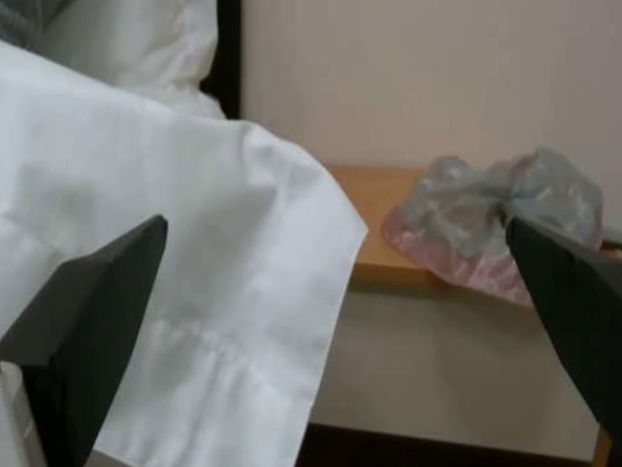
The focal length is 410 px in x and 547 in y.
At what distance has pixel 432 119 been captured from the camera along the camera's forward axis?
696 mm

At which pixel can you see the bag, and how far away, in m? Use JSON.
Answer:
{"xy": [475, 207], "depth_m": 0.414}

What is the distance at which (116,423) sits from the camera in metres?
0.157

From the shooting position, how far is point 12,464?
56 millimetres

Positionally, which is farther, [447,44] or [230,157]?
[447,44]

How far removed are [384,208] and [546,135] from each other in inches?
13.39

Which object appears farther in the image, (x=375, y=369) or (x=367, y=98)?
(x=367, y=98)

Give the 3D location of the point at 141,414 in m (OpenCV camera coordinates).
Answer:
(-0.066, 0.053, 0.159)

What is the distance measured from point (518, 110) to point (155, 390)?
681 millimetres

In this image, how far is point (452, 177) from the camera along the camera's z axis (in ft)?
1.490

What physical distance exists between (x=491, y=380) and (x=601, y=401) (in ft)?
1.232

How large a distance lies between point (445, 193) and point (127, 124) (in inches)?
13.39

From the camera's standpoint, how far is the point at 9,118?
14.4 centimetres

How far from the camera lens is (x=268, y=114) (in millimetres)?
722

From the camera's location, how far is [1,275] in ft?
0.444

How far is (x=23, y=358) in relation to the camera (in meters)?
0.070

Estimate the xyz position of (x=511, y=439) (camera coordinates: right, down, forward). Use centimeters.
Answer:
(21.2, 16.4, 44.7)

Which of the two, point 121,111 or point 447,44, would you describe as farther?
point 447,44
